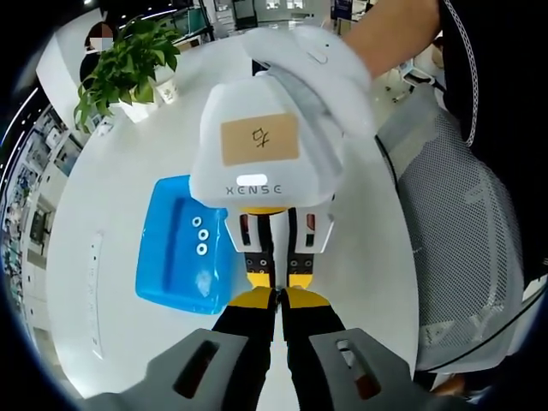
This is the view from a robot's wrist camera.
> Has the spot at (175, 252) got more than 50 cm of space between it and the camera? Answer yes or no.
no
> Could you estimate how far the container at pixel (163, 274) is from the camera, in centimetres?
20.7 cm
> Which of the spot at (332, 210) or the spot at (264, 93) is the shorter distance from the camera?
the spot at (264, 93)
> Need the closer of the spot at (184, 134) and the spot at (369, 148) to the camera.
the spot at (369, 148)
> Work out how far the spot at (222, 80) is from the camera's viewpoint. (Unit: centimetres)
45.6 cm
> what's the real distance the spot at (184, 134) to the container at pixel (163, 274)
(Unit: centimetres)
29.7 cm
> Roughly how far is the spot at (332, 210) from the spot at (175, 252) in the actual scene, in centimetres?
23.1 cm
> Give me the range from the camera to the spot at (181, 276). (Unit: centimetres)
21.0 cm
